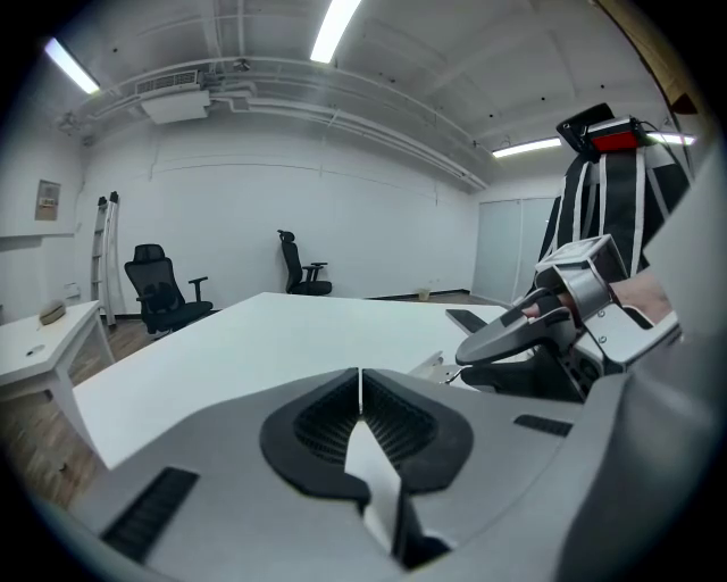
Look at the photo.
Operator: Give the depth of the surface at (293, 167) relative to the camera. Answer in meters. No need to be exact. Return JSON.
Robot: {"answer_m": 2.0}
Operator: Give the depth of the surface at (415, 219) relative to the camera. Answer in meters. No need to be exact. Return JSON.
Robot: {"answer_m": 3.1}
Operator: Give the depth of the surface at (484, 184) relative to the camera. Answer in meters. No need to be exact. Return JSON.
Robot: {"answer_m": 3.1}
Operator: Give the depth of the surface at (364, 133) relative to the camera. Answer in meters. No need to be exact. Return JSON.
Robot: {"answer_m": 2.0}
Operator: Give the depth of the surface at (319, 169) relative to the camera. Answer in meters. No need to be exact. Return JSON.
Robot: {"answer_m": 2.2}
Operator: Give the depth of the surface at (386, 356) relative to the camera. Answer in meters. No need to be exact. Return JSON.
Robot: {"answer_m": 0.3}
